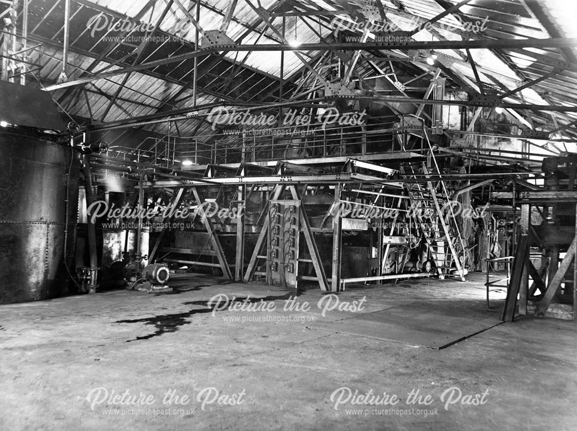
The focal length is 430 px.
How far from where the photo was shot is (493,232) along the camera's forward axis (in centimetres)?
2064

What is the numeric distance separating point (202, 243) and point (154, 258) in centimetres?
187

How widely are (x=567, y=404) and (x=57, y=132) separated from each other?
33.3 ft

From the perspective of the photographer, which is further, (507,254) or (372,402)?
(507,254)

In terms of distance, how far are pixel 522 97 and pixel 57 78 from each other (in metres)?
16.6

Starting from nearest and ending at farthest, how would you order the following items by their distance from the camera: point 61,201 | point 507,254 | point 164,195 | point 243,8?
point 61,201, point 164,195, point 243,8, point 507,254

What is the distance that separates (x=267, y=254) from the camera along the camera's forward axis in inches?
482

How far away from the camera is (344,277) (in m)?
13.3

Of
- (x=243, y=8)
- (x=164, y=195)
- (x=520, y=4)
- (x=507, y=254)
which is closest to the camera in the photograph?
(x=520, y=4)

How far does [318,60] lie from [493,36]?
48.0 feet

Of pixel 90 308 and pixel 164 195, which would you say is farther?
pixel 164 195

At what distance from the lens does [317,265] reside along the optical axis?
11.6 metres

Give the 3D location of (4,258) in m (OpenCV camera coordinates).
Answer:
(-5.57, 0.85, 8.54)

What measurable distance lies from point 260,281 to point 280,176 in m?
3.21

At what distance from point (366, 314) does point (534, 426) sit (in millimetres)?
4913

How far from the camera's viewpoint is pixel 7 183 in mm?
8648

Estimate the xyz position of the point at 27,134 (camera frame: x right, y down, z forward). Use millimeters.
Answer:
(-5396, -1673, 9000)

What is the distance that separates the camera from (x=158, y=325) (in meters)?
7.29

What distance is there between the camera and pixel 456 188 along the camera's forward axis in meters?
17.1

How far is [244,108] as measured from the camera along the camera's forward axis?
33.2 ft

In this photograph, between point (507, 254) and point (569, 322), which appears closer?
point (569, 322)

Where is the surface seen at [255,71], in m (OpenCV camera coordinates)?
(-1.69, -7.34, 22.11)

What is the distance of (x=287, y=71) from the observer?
23.3 meters
